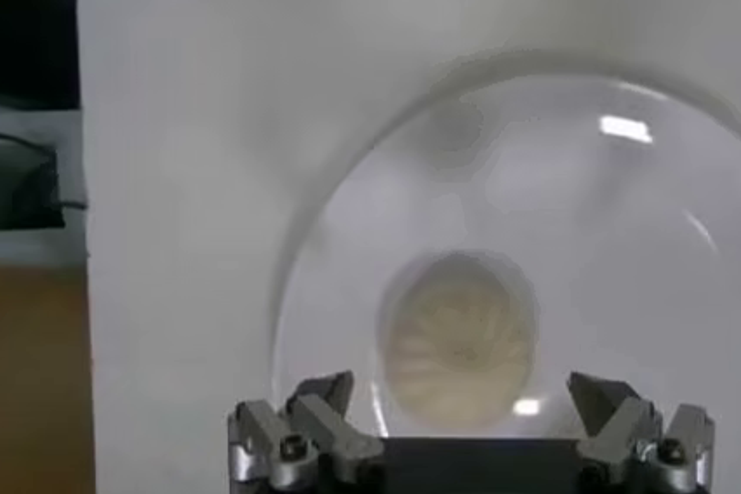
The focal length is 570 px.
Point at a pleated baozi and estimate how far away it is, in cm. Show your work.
Location: (456, 336)
Edges: (383, 354), (531, 354)
Size in the image = 531 − 383 = 148 px
Actual size ≈ 8.4 cm
Distance from the camera = focal length × actual size ÷ size in the image = 570 × 8.4 ÷ 148 = 32.4 cm
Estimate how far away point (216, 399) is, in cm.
31.6
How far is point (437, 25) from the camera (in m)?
0.326
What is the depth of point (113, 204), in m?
0.316
